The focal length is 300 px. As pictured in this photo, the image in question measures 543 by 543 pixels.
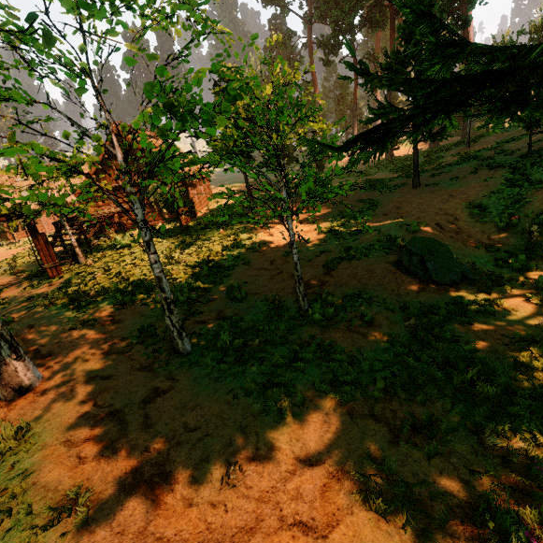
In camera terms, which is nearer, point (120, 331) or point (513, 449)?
point (513, 449)

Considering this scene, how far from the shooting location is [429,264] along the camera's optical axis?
8.44m

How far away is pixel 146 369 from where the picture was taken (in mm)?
6848

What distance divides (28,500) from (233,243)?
39.8 feet

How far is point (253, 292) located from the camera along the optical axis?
10.2 metres

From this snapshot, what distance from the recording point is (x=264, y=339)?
7.00 metres

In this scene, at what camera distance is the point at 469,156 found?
1898 centimetres

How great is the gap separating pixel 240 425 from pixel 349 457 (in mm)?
1785

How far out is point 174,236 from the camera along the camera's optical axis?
57.8 ft

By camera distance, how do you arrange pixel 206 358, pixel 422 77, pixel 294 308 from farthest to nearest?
pixel 422 77 → pixel 294 308 → pixel 206 358

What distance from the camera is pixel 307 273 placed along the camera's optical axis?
35.3 ft

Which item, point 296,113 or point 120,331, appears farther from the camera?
point 120,331

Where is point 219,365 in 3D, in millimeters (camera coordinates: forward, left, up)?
(6399, 1114, -2018)

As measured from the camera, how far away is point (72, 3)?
189 inches

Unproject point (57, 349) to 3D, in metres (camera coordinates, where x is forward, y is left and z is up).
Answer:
(8.46, 5.96, -2.17)

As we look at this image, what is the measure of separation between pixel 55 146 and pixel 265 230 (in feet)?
303

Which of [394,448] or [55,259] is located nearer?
[394,448]

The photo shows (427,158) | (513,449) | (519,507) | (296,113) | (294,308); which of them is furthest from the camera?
(427,158)

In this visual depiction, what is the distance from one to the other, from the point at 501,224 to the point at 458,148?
52.2ft

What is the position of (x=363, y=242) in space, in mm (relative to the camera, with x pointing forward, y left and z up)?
(11572, -3568, 1120)

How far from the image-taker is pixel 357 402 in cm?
507

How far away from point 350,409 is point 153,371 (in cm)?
431

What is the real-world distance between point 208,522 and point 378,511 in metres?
2.08
